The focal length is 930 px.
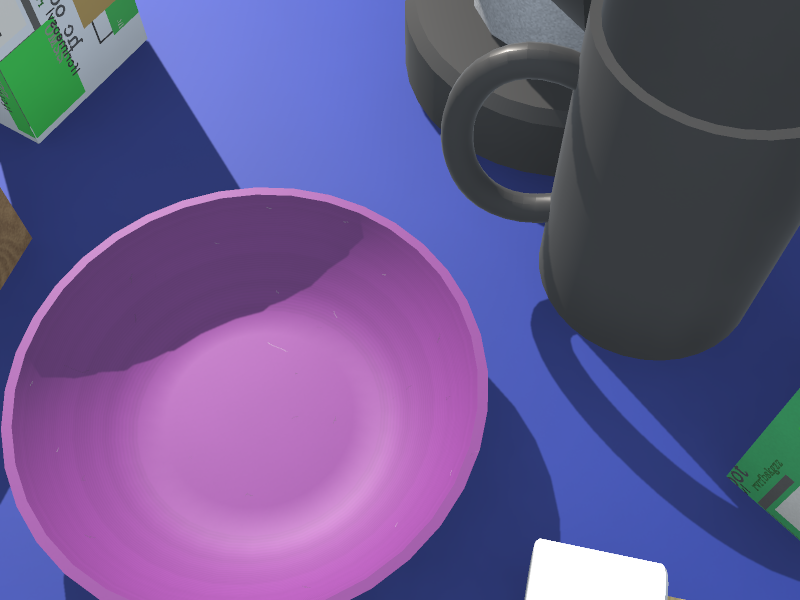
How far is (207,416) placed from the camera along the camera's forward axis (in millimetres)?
298

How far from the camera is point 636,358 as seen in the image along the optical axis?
0.311m

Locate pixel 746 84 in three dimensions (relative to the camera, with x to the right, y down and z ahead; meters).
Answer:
(0.107, -0.067, 0.288)

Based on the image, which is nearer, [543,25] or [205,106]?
[543,25]

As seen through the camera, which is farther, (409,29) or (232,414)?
(409,29)

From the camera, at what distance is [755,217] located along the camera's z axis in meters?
0.241

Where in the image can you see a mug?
[652,172]

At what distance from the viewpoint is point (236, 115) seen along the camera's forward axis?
0.368 metres

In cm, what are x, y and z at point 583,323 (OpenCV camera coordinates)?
(6.1, 0.8, 30.9)

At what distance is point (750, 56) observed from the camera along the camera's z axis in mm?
280

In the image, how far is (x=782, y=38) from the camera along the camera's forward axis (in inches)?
10.55

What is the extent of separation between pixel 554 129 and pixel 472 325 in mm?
84

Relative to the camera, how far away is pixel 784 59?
27.2cm

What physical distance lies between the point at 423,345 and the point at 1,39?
180 millimetres

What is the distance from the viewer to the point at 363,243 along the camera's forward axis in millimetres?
309

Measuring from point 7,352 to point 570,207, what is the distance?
0.193 m

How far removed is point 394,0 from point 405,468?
214 millimetres

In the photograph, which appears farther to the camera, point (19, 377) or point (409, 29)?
point (409, 29)
